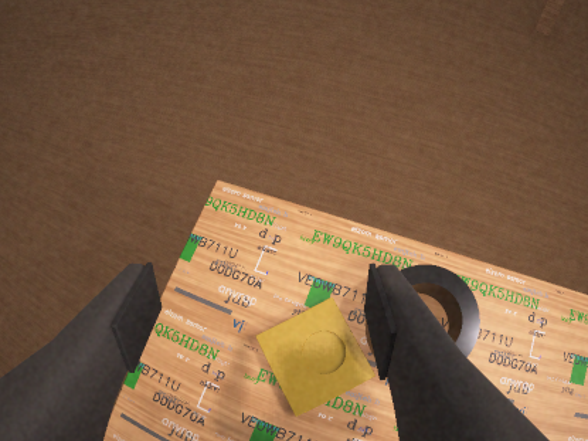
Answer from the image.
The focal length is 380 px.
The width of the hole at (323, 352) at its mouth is 46 millimeters.
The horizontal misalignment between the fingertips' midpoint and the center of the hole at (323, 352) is 16 millimeters.
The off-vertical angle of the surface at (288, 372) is 90 deg.
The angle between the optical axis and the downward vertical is 24 deg.
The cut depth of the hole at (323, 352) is 4 millimeters.
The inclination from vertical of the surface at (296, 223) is 90 deg.
